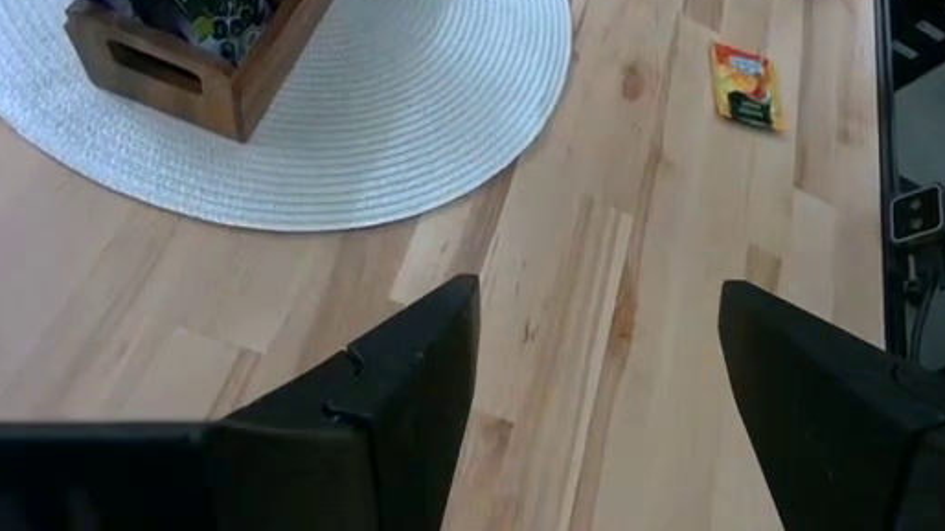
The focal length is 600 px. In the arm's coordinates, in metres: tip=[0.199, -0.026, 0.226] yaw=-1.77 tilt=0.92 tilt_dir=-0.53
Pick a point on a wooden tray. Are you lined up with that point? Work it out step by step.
Wooden tray: pixel (153, 68)
Spot straight below the gripper: (400, 449)
Error right in the image ~ -0.149 m
Error up in the image ~ 0.161 m
Image right, in the arm's axes = (cos(yaw), sin(yaw)) = (cos(-1.77), sin(-1.77)) = (-0.198, -0.980)
Image up, in the arm's axes = (-sin(yaw), cos(yaw)) = (0.980, -0.198)
Move = error right * image right + error up * image up = -0.149 * (-0.198, -0.980) + 0.161 * (0.980, -0.198) = (0.187, 0.114) m
Target = tip + move = (0.199, -0.026) + (0.187, 0.114) = (0.386, 0.088) m
Length of the move = sqrt(0.187**2 + 0.114**2) = 0.219 m
Lined up (within 0.02 m)? 0.219 >= 0.02, so no
